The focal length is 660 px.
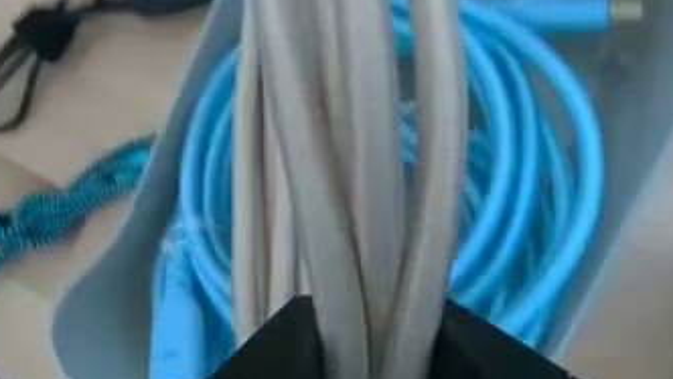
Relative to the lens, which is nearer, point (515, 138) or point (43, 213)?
point (515, 138)

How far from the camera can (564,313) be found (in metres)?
0.184

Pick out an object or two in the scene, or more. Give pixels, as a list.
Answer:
- coiled beige cable (327, 122)

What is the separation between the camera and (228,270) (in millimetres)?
207

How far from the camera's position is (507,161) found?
0.196 m

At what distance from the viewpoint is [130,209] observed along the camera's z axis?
0.215 metres

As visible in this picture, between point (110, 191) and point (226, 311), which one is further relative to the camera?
point (110, 191)

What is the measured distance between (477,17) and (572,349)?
0.445ft

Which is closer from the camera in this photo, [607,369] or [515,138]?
[515,138]

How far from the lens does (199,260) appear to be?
8.25 inches

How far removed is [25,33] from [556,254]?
8.48 inches

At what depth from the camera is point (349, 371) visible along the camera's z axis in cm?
9.2

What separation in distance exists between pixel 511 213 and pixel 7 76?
0.704 ft

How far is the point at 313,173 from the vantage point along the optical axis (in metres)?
0.093

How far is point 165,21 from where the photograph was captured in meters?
0.270

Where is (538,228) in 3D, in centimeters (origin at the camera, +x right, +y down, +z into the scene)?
(5.9, 1.1, 19.5)

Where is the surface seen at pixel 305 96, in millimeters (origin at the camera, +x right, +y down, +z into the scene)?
(-5, -13, 94)
